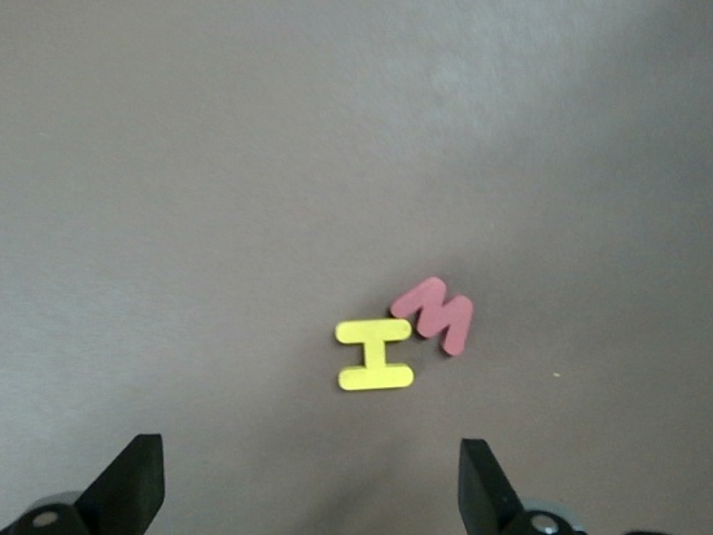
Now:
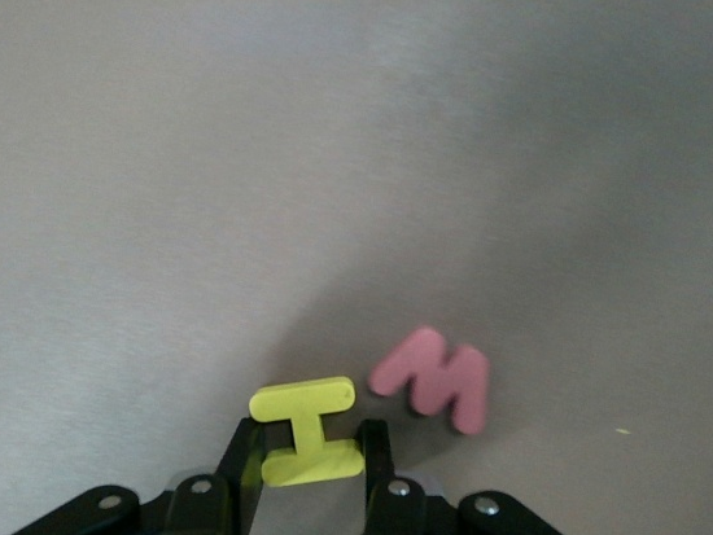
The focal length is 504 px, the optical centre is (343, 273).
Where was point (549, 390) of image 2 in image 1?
[511, 335]
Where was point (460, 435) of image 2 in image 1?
[448, 353]
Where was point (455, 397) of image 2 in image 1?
[448, 327]
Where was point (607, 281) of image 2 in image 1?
[562, 267]
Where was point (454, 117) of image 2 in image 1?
[478, 137]
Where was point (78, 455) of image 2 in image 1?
[173, 329]
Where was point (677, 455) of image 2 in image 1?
[590, 394]
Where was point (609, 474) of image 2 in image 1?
[543, 400]
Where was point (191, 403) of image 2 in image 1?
[261, 304]
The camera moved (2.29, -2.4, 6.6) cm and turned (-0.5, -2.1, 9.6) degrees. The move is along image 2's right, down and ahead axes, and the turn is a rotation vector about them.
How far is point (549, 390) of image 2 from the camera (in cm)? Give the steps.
In image 1: (511, 335)
Lens distortion: small
With the camera's turn undone = (511, 335) rotated by (0.5, 2.1, -9.6) degrees = (539, 301)
Shift in y = 301 - 390 = -89 px
Pixels from centre = 301 - 273 = 28 px
Depth = (focal length · move down - pixels from centre · move ahead) / shift = (504 · (-2.4) - 28 · 6.6) / (-89) = (-1209.6 - 184.8) / (-89) = -1394.4 / (-89) = 15.7 cm
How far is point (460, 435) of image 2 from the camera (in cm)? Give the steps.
In image 1: (448, 353)
Lens distortion: small
With the camera's turn undone = (448, 353) rotated by (0.5, 2.1, -9.6) degrees = (479, 329)
Shift in y = 329 - 435 = -106 px
Pixels from centre = 329 - 273 = 56 px
Depth = (focal length · move down - pixels from centre · move ahead) / shift = (504 · (-2.4) - 56 · 6.6) / (-106) = (-1209.6 - 369.6) / (-106) = -1579.2 / (-106) = 14.9 cm
